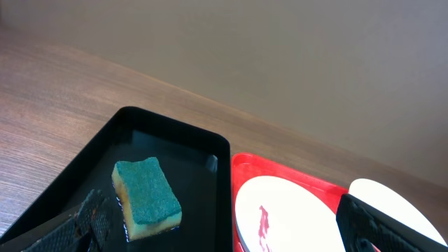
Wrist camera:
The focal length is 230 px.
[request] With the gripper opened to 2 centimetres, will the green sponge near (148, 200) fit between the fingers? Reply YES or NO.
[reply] NO
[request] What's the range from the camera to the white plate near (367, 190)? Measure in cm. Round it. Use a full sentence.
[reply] The white plate near (367, 190) appears at a camera distance of 46 centimetres.
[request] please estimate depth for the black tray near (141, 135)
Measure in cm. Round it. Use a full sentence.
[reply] The depth of the black tray near (141, 135) is 38 centimetres.
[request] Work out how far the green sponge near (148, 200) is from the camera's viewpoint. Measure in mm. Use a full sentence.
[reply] The green sponge near (148, 200) appears at a camera distance of 248 millimetres.
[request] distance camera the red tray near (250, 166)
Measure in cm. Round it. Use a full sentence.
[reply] From the lens, the red tray near (250, 166) is about 42 centimetres away.
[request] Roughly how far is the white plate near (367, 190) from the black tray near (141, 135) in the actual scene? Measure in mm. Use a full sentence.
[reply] The Euclidean distance from the white plate near (367, 190) to the black tray near (141, 135) measures 456 millimetres.
